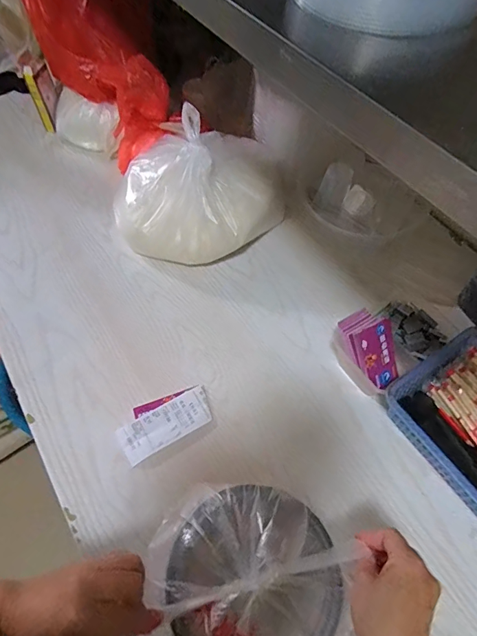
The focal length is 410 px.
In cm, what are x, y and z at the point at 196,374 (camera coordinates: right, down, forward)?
(-6.1, 8.4, 60.0)

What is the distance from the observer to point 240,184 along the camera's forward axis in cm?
66.5

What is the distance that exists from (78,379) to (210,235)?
0.297m

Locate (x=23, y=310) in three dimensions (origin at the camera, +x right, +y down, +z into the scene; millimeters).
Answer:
(-344, -13, 650)

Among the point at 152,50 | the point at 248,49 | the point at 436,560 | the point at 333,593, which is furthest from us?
the point at 152,50

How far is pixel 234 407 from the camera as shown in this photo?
0.573 m

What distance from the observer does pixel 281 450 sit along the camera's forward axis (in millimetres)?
550

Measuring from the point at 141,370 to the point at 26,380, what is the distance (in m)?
0.160

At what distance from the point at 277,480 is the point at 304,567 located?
15.3 cm

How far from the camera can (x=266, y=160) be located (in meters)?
0.712

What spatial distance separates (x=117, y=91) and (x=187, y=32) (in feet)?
0.634

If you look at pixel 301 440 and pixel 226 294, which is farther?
pixel 226 294

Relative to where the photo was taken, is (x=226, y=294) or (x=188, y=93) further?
(x=188, y=93)

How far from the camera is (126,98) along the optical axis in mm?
711

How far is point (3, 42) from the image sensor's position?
853mm

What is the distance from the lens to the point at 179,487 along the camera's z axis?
0.520m

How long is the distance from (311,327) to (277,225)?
0.210 metres

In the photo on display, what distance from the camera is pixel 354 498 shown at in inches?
20.16

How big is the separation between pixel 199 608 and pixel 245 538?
0.226 ft

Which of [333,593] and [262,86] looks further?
[262,86]

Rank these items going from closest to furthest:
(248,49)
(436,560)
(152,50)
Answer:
1. (436,560)
2. (248,49)
3. (152,50)

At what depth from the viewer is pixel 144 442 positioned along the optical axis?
1.782ft

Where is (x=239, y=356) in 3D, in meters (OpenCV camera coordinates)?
(0.002, 0.059, 0.616)
